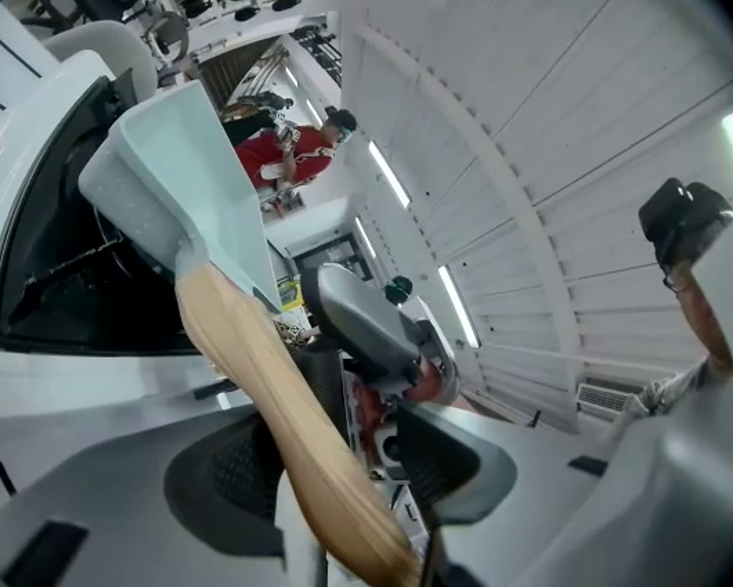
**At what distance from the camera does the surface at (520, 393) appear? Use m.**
2.67

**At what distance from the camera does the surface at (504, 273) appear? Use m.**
2.34

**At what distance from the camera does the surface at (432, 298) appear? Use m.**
4.38

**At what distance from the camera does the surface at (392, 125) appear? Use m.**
2.88

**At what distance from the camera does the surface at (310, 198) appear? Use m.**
4.54

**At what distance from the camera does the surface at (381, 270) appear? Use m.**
5.21

